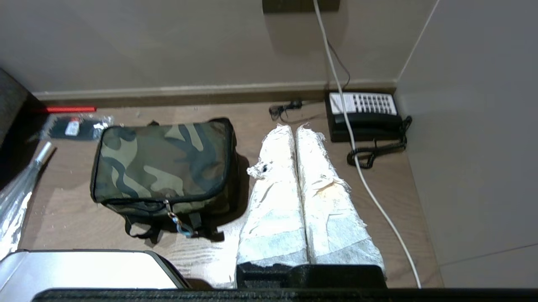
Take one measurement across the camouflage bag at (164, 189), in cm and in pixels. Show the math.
Physical size ≈ 24.2 cm
Edge pixels: (160, 125), (167, 225)
Size in pixels = sqrt((167 - 160)^2 + (225 - 125)^2) = 100 px
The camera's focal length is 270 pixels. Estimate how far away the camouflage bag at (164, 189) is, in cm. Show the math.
Distance from the camera = focal length * physical size / size in pixels = 270 * 24.2 / 100 = 65.3 cm
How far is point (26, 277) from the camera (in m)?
0.44
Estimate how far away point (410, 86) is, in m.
0.77
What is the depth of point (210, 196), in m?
0.60
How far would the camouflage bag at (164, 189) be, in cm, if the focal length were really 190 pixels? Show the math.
Distance from the camera = focal length * physical size / size in pixels = 190 * 24.2 / 100 = 46.0 cm
